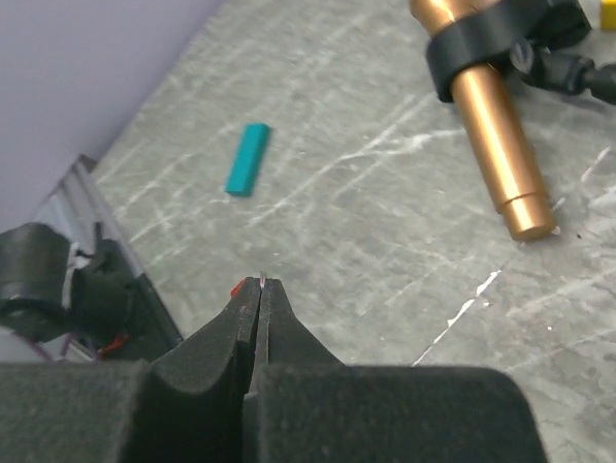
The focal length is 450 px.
The surface at (320, 252) sits 0.367m from the camera.
Measured in 3D, the distance from the surface at (497, 66) to the surface at (395, 142) is 0.091m.
Seen from the camera, of the surface at (497, 66) and the surface at (247, 44) the further one is the surface at (247, 44).
Between the surface at (460, 129) and the surface at (249, 119), the greater distance from the camera belongs to the surface at (249, 119).
